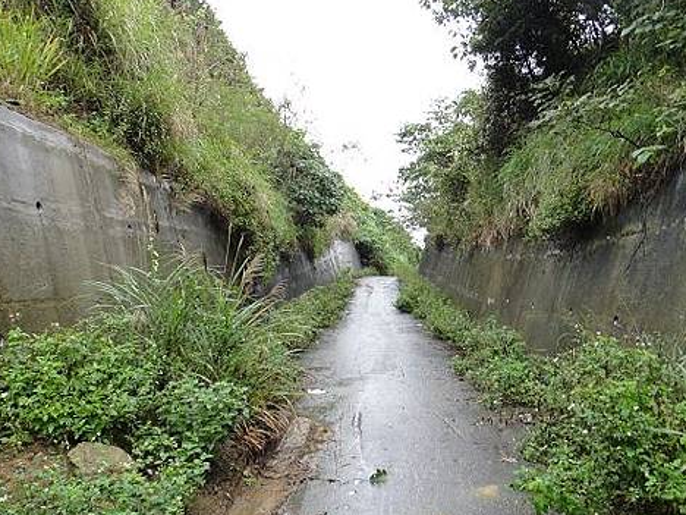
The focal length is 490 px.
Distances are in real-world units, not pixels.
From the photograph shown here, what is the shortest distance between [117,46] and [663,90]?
17.2 ft

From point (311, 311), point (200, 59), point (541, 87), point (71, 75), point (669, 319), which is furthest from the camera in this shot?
point (311, 311)

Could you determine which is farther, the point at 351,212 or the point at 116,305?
the point at 351,212

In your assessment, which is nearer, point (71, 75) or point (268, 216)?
point (71, 75)

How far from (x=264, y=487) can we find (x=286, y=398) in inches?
41.4

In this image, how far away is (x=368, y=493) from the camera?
292cm

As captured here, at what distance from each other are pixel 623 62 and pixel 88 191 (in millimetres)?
5650

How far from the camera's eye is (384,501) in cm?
281

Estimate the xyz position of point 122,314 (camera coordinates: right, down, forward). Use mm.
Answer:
(-1696, 442, 3822)

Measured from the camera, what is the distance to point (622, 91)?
428 centimetres

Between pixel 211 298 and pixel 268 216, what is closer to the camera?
pixel 211 298

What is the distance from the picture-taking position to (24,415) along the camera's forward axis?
2.60m

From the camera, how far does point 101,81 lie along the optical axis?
5.20m

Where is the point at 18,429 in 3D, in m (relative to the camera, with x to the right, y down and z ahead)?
(-1.70, 0.90, 2.61)

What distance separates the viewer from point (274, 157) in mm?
11198

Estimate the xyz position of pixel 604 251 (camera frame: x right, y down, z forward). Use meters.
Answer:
(2.51, -0.05, 4.65)

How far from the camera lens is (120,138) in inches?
208

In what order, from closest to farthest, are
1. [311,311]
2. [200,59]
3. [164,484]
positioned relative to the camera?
[164,484] → [200,59] → [311,311]

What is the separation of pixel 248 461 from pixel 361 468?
0.76 m

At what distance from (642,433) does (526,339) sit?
385 cm

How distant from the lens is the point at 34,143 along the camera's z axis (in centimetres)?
379

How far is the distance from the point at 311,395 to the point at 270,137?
7220mm

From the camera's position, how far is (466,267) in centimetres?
1090
